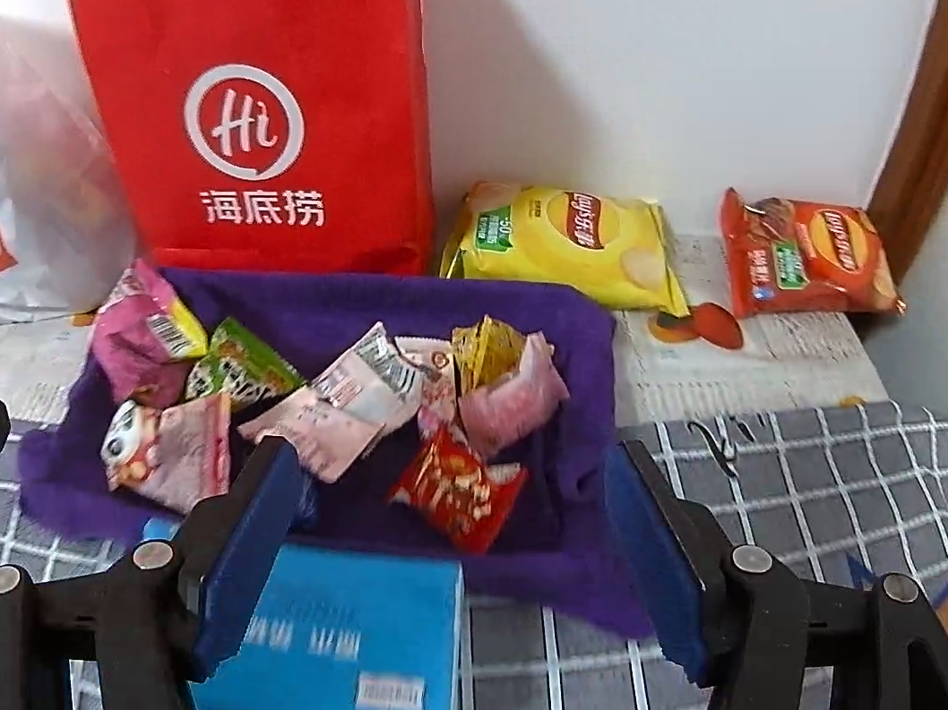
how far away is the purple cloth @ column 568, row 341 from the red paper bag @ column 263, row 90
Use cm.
Best guess: 25.1 cm.
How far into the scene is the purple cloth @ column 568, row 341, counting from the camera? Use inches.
Roughly 14.2 in from the viewpoint.
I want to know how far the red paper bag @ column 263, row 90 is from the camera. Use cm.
That's 30.3 cm.
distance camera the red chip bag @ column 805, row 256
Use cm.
The red chip bag @ column 805, row 256 sits about 40.6 cm away.
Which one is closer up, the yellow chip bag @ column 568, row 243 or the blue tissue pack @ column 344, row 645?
That's the blue tissue pack.
